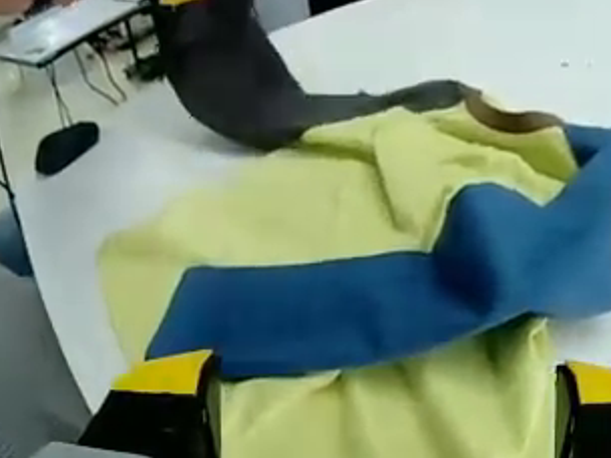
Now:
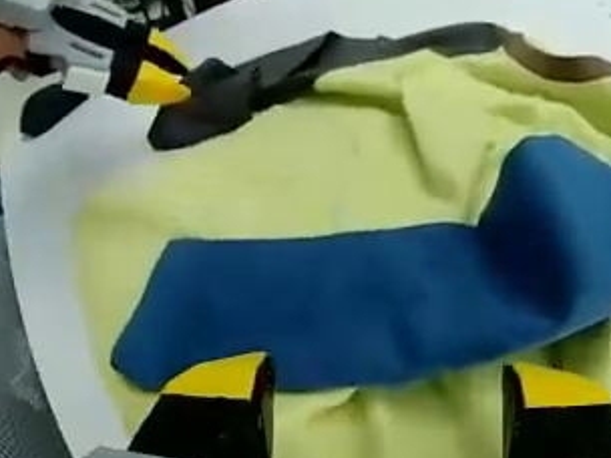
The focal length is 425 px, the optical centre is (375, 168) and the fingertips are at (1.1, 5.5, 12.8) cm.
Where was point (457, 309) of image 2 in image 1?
[412, 314]
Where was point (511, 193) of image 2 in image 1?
[454, 229]
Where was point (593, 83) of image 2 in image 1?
[536, 133]
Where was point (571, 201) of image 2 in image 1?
[496, 234]
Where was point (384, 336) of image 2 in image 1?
[356, 334]
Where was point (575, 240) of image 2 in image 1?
[497, 261]
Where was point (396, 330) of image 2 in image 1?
[366, 329]
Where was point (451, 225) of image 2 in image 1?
[410, 253]
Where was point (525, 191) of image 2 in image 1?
[464, 227]
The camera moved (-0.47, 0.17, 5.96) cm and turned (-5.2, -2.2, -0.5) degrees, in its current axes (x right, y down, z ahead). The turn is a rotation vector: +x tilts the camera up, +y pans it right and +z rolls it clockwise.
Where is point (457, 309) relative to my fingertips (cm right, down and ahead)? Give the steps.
In image 1: (412, 314)
Lens distortion: small
Without the rotation = (412, 314) rotated by (5.2, 2.2, 0.5) degrees = (426, 273)
Disparity in y = 273 − 309 = -36 px
Pixels from centre = 273 − 168 = 105 px
Depth = (focal length × move down − pixels from centre × move ahead) ÷ disparity = (425 × 0.17 − 105 × 5.96) ÷ (-36) = (72.25 − 625.8) ÷ (-36) = -553.55 ÷ (-36) = 15.4 cm
Right of the camera ≈ 3.1 cm
Down from the camera ≈ 5.4 cm
From the fingertips = (right, down, depth) − fingertips = (3.1, 5.4, 15.4) − (1.1, 5.5, 12.8) = (2.0, -0.1, 2.6) cm
Would the fingertips close on that exact spot? no
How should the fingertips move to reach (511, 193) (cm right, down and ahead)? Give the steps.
In image 1: (454, 229)
Lens distortion: too large to triangulate
Depth by eye ≈ 16.6 cm
Right of the camera ≈ 5.5 cm
Down from the camera ≈ 1.0 cm
From the fingertips = (right, down, depth) − fingertips = (5.5, 1.0, 16.6) − (1.1, 5.5, 12.8) = (4.4, -4.5, 3.8) cm
Would the fingertips close on that exact spot? no
